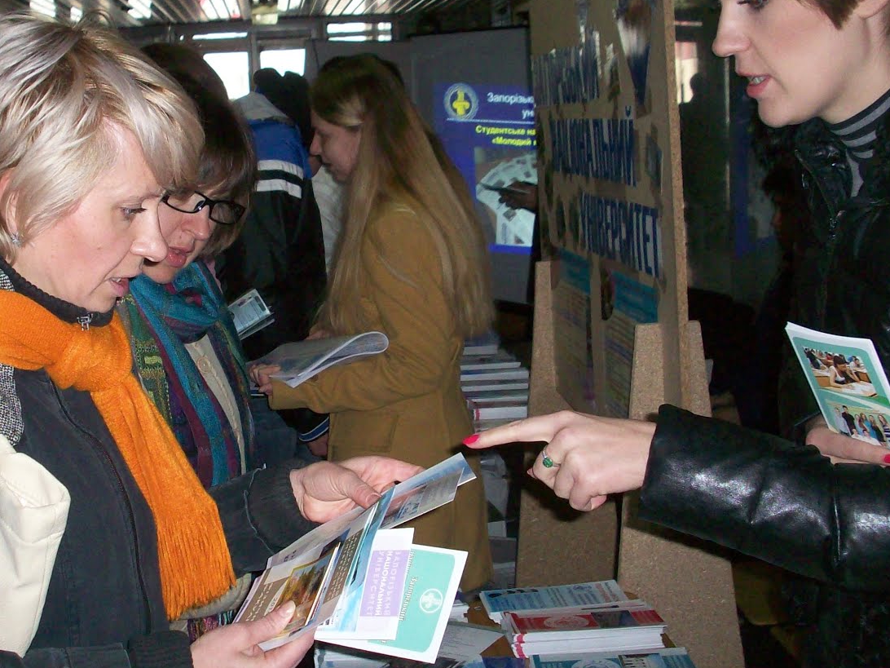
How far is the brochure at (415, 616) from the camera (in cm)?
124.7
